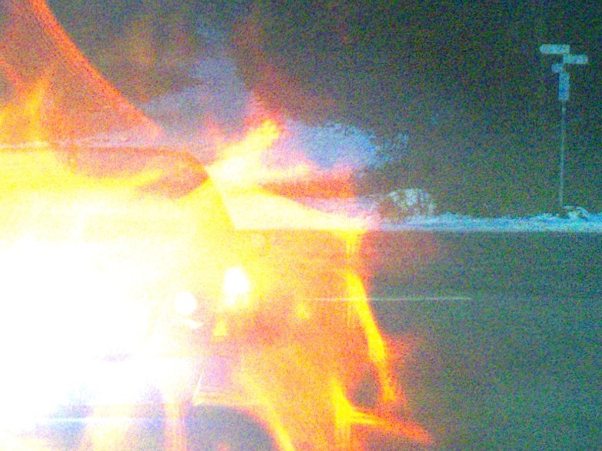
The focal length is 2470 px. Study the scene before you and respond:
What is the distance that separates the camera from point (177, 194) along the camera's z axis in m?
9.57

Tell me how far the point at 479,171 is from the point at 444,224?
208 centimetres

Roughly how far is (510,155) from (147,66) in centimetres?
3228

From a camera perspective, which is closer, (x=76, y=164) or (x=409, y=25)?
(x=76, y=164)

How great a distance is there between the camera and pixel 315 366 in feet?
31.5

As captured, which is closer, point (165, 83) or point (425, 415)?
point (165, 83)

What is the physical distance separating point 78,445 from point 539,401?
5.77 meters

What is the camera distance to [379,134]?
5443 cm

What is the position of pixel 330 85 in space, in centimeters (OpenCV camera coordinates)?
(65, -306, 5447)

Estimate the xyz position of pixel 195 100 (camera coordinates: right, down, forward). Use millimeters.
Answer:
(-401, -475, 9371)

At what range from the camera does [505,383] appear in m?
15.4

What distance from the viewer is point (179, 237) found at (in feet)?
31.3

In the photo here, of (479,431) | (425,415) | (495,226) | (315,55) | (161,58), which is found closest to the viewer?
(161,58)

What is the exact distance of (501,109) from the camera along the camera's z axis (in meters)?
55.2

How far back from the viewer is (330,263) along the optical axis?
945cm

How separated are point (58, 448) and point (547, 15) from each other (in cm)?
4233

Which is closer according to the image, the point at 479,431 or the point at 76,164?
the point at 76,164

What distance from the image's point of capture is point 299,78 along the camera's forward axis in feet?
183

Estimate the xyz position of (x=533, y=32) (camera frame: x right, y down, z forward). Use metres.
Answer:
(4.76, -3.95, 50.75)

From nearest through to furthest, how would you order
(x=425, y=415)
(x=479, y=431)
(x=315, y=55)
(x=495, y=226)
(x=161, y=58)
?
(x=161, y=58), (x=479, y=431), (x=425, y=415), (x=495, y=226), (x=315, y=55)

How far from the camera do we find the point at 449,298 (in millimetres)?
22269

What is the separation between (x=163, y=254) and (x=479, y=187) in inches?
1255

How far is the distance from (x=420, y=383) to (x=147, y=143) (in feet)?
20.0
